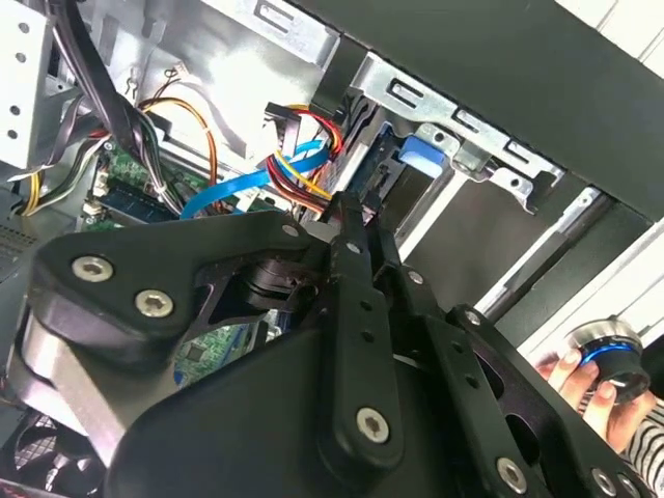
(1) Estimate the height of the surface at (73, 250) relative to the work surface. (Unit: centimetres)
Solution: 25
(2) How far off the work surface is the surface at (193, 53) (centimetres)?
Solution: 0
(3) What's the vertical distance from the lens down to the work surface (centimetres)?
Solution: 31
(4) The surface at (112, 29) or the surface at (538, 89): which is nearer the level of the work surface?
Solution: surface at (112, 29)
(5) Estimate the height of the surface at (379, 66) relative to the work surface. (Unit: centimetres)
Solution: 17
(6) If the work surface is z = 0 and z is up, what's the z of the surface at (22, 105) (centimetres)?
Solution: 16
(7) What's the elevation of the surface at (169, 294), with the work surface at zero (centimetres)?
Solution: 25
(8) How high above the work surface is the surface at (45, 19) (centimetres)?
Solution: 16
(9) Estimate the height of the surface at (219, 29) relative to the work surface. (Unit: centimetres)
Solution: 0
